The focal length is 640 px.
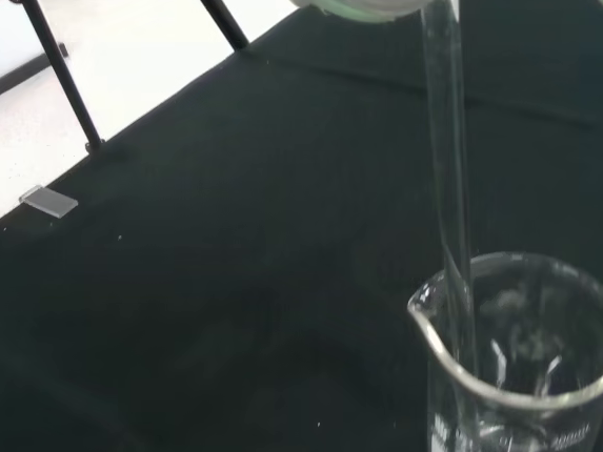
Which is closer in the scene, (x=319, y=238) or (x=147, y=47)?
(x=319, y=238)

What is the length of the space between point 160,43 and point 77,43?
0.333 m

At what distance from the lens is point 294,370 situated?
334 millimetres

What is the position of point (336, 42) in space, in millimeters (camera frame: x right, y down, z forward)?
(33, -174, 610)

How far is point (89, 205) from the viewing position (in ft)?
1.519

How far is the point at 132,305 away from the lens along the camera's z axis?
38.4 cm

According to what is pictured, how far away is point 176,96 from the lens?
1.854 ft

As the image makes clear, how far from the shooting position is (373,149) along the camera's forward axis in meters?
0.474

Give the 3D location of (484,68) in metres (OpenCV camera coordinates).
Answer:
(0.154, -0.133, 0.542)

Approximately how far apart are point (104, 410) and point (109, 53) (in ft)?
7.216

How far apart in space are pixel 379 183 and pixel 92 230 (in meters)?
0.199

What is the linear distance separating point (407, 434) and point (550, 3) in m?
0.484

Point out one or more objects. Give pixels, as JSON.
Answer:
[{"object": "glass rod", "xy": [448, 186]}]

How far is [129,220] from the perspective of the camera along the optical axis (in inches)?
17.53

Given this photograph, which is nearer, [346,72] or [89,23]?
[346,72]

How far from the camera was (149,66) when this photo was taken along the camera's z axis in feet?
7.259

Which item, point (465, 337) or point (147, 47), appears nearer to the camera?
point (465, 337)

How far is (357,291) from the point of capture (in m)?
0.370
